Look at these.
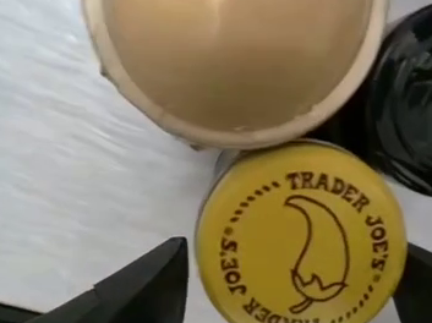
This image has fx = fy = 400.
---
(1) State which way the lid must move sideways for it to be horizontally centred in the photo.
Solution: left
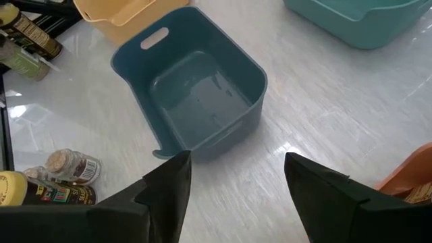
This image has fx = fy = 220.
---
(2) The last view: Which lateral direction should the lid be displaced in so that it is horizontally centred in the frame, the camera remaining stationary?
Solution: right
